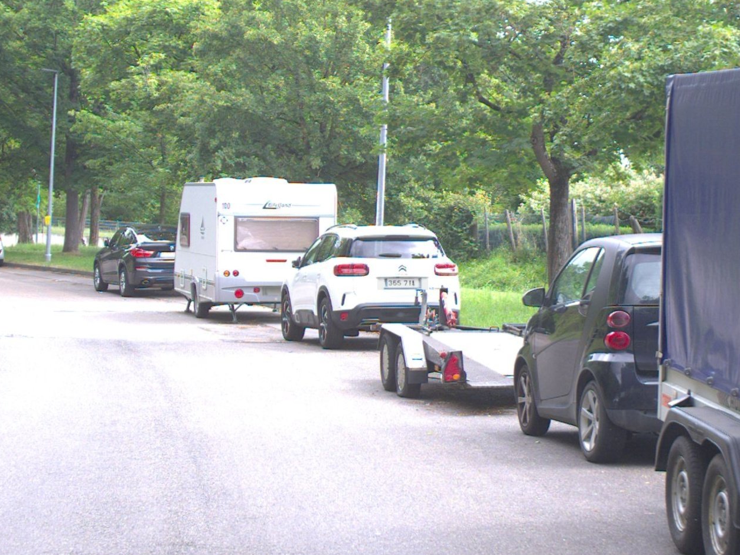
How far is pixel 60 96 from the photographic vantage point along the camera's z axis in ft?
224

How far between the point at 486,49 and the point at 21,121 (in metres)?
42.3

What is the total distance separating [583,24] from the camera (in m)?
28.4

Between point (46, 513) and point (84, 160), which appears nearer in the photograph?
point (46, 513)

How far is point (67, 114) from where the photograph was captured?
67558mm

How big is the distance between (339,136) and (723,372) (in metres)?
35.3

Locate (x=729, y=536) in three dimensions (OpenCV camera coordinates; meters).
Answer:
(1.64, 1.18, 9.27)

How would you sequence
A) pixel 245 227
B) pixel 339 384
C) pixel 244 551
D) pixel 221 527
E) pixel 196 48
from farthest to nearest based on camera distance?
1. pixel 196 48
2. pixel 245 227
3. pixel 339 384
4. pixel 221 527
5. pixel 244 551

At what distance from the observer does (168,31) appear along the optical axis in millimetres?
52626

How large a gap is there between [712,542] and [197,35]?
142 ft

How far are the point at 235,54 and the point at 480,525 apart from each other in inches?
1421

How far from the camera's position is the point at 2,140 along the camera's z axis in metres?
74.6

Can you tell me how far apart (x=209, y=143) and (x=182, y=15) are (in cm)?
380

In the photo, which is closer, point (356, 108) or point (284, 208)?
point (284, 208)

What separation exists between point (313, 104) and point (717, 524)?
35918 millimetres

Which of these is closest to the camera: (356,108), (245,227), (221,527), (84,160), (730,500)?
(730,500)

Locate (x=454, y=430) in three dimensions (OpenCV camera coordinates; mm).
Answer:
(677, 1218, 16262)

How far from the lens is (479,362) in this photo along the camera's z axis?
17.4 meters

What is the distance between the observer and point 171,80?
4889 centimetres

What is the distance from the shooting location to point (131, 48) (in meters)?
52.5

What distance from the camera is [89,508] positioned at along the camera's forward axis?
11.5m

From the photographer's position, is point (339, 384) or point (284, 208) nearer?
point (339, 384)

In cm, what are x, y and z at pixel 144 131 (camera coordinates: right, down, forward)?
(-633, -406, 5685)
